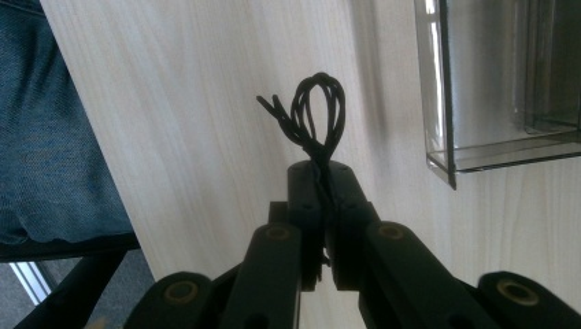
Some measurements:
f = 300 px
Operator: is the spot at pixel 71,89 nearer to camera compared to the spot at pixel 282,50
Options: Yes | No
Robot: No
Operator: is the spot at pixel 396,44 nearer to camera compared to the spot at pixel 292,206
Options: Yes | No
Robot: No
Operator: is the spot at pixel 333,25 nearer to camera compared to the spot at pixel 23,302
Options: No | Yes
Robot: Yes
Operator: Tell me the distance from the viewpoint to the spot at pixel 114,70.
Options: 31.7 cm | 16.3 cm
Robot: 16.3 cm
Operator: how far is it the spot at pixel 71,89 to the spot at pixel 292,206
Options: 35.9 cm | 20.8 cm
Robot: 20.8 cm
